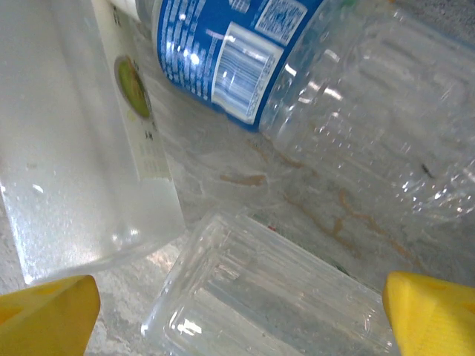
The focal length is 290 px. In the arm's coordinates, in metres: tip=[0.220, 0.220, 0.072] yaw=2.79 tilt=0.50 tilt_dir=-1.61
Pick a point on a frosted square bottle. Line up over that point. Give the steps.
Frosted square bottle: pixel (75, 147)
Spot straight below the gripper: (258, 250)
Gap right in the image: about -0.061 m
Gap up in the image: about 0.048 m
Image right, in the arm's axes = (cos(yaw), sin(yaw)) = (cos(2.79), sin(2.79)) = (-0.939, 0.344)
Image up, in the arm's axes = (-sin(yaw), cos(yaw)) = (-0.344, -0.939)
Move = gap right * image right + gap up * image up = -0.061 * (-0.939, 0.344) + 0.048 * (-0.344, -0.939) = (0.041, -0.066) m
New position = tip + move = (0.220, 0.220) + (0.041, -0.066) = (0.261, 0.154) m
Length of the move = sqrt(0.041^2 + (-0.066)^2) = 0.078 m
Lined up before moving (within 0.02 m)? 0.078 >= 0.02, so no
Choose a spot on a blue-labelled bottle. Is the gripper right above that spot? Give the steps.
Blue-labelled bottle: pixel (297, 60)
Spot straight below the gripper: (258, 250)
Gap right in the image: about 0.019 m
Gap up in the image: about 0.070 m
Image right, in the arm's axes = (cos(yaw), sin(yaw)) = (cos(2.79), sin(2.79)) = (-0.939, 0.344)
Image up, in the arm's axes = (-sin(yaw), cos(yaw)) = (-0.344, -0.939)
Move = gap right * image right + gap up * image up = 0.019 * (-0.939, 0.344) + 0.070 * (-0.344, -0.939) = (-0.042, -0.059) m
New position = tip + move = (0.220, 0.220) + (-0.042, -0.059) = (0.178, 0.161) m
Length of the move = sqrt((-0.042)^2 + (-0.059)^2) = 0.072 m
Lined up (within 0.02 m)? 0.072 >= 0.02, so no
